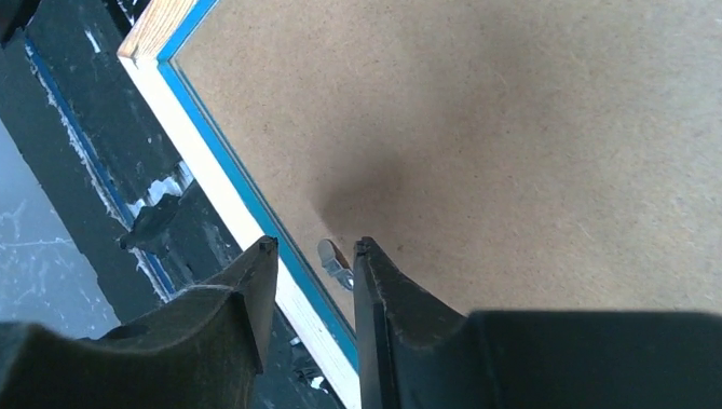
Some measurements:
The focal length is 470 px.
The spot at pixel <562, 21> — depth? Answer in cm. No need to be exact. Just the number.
12
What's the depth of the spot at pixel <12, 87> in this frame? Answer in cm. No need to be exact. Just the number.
25
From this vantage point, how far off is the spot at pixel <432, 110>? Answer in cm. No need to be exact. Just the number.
14
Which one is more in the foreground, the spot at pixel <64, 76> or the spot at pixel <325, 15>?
spot at pixel <325, 15>
